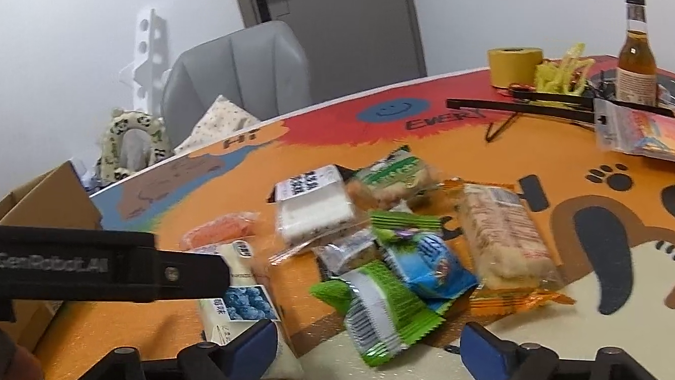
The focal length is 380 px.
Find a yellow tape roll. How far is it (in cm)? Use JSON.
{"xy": [510, 64], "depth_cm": 43.7}
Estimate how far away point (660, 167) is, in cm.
24.7
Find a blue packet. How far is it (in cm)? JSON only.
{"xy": [418, 254], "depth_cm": 18.9}
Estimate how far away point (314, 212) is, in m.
0.251
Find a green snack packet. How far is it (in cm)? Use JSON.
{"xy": [387, 318], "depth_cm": 16.3}
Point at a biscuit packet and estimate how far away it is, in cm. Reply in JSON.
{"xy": [515, 268], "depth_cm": 16.6}
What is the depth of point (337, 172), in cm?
27.5
